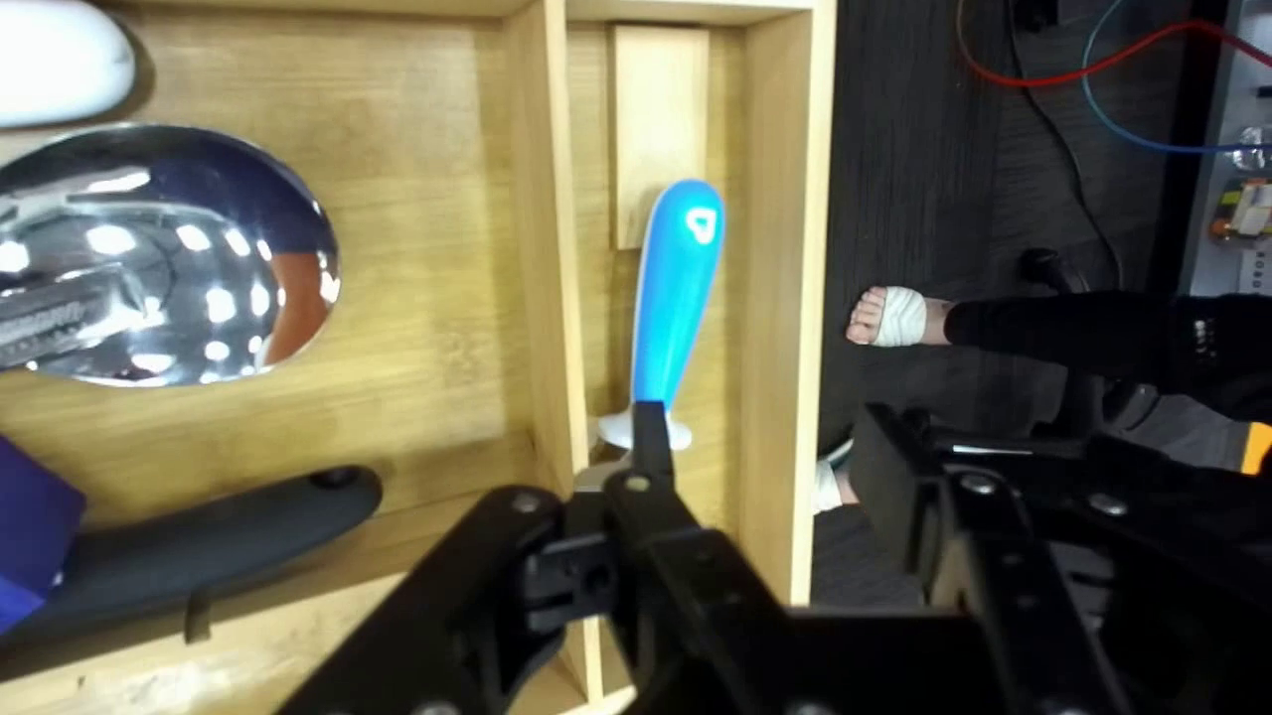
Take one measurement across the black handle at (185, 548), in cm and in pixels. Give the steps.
True span ≈ 2.1 cm
Endpoints: (175, 512), (197, 591)
Span in pixels = sqrt((197 - 175)^2 + (591 - 512)^2) = 82 px
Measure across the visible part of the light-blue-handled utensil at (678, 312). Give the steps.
True span ≈ 2.2 cm
Endpoints: (636, 306), (703, 317)
Span in pixels = sqrt((703 - 636)^2 + (317 - 306)^2) = 68 px
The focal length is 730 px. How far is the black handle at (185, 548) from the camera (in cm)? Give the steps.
Depth = focal length * true span / span in pixels = 730 * 2.1 / 82 = 18.7 cm
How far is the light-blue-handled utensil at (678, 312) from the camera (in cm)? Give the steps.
Depth = focal length * true span / span in pixels = 730 * 2.2 / 68 = 23.6 cm
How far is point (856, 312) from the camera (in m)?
1.227
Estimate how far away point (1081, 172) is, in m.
1.410
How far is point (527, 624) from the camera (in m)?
0.116
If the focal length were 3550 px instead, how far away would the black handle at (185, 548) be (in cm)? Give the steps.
Depth = focal length * true span / span in pixels = 3550 * 2.1 / 82 = 90.9 cm
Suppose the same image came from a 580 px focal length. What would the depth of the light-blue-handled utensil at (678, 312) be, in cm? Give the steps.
Depth = focal length * true span / span in pixels = 580 * 2.2 / 68 = 18.8 cm
